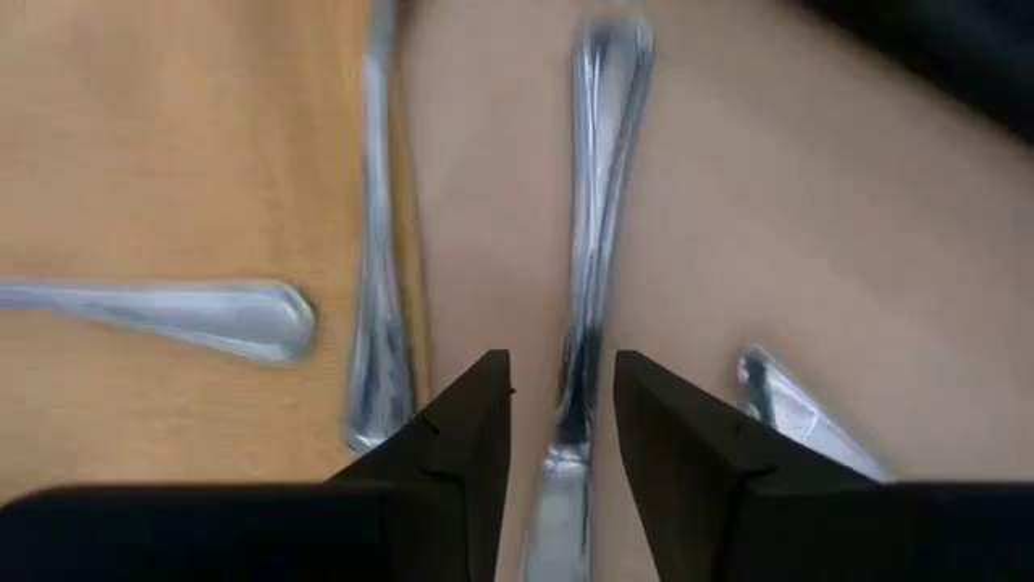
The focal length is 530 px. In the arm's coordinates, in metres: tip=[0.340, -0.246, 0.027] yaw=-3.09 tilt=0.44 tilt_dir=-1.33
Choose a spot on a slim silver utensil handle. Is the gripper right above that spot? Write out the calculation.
Slim silver utensil handle: pixel (585, 243)
Where the gripper would land: (563, 367)
Gap right in the picture ≈ 0.006 m
Gap up in the picture ≈ 0.034 m
Picture right, in the arm's axes = (cos(yaw), sin(yaw)) = (cos(-3.09), sin(-3.09)) = (-0.999, -0.052)
Picture up, in the arm's axes = (-sin(yaw), cos(yaw)) = (0.052, -0.999)
Move = gap right × picture right + gap up × picture up = 0.006 × (-0.999, -0.052) + 0.034 × (0.052, -0.999) = (-0.004, -0.034) m
Goal = tip + move = (0.340, -0.246) + (-0.004, -0.034) = (0.336, -0.280) m
Length of the move = √((-0.004)² + (-0.034)²) = 0.034 m
Lined up (within 0.02 m)? 0.034 ≥ 0.02, so no
